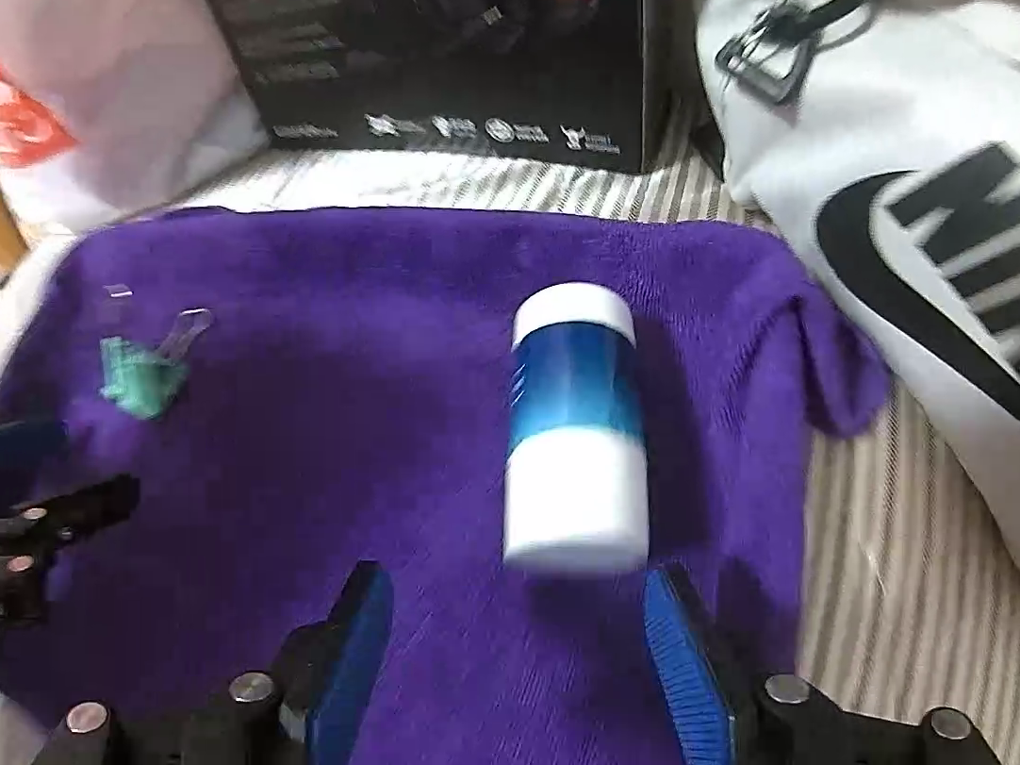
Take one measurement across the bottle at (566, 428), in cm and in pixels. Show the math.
True size ≈ 3.4 cm
Endpoints: (510, 428), (642, 428)
Size in pixels = 642 - 510 = 132 px
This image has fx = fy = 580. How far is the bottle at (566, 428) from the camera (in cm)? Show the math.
Distance from the camera = focal length * true size / size in pixels = 580 * 3.4 / 132 = 14.9 cm
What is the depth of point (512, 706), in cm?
14.4
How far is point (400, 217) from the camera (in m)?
0.190
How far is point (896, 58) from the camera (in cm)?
11.6
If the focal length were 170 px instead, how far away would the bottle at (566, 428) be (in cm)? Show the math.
Distance from the camera = focal length * true size / size in pixels = 170 * 3.4 / 132 = 4.4 cm
